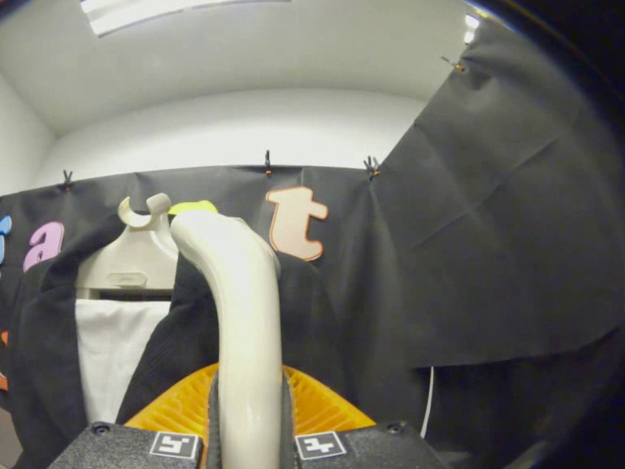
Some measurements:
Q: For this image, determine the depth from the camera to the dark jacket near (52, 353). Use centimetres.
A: 11.9 centimetres or so.
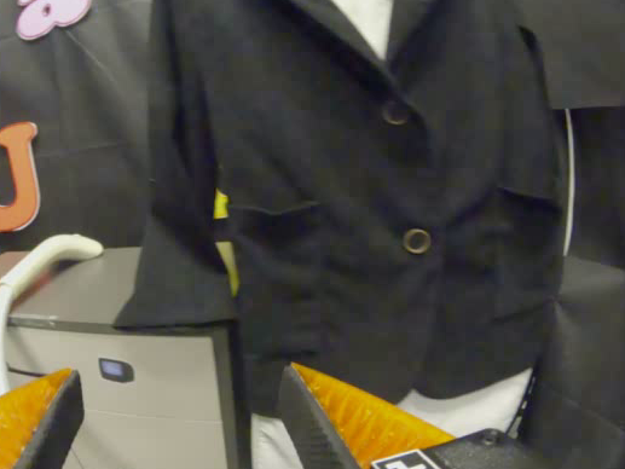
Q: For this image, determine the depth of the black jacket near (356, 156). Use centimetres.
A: 33.7 centimetres or so.
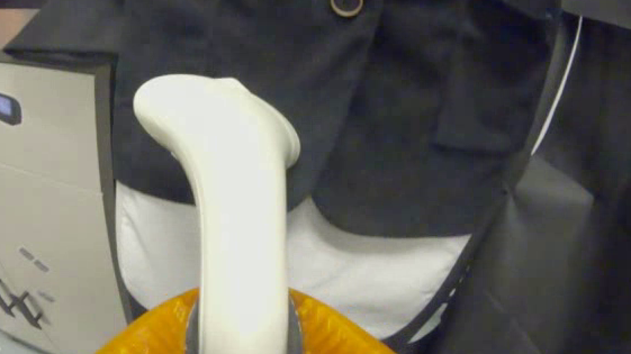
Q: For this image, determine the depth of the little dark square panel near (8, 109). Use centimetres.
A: 27.0 centimetres or so.
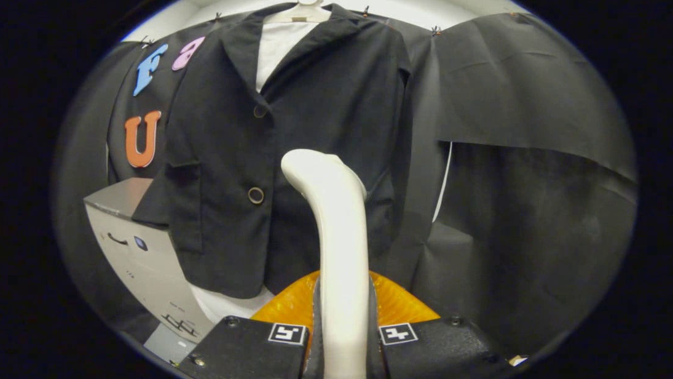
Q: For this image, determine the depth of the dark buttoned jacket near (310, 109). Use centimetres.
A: 24.9 centimetres or so.
